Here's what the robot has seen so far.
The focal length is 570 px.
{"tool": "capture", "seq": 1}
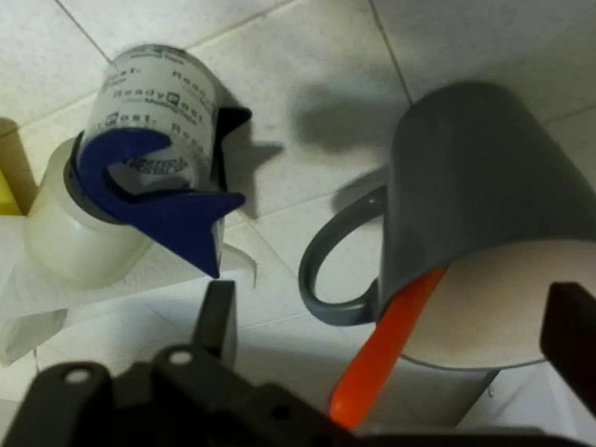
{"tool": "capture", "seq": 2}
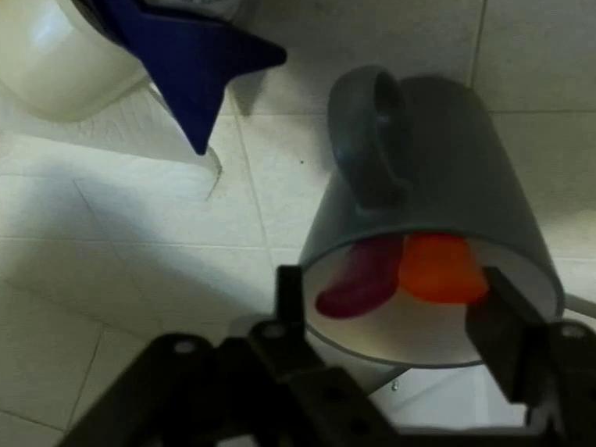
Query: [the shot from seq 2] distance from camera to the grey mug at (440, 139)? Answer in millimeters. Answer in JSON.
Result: {"answer_mm": 205}
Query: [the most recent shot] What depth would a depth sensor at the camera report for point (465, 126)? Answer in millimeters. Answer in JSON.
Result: {"answer_mm": 215}
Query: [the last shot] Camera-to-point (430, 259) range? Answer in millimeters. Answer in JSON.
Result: {"answer_mm": 166}
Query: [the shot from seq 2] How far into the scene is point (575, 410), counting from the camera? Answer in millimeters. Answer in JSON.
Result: {"answer_mm": 92}
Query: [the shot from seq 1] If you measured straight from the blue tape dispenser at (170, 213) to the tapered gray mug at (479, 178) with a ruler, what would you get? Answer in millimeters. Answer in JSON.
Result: {"answer_mm": 121}
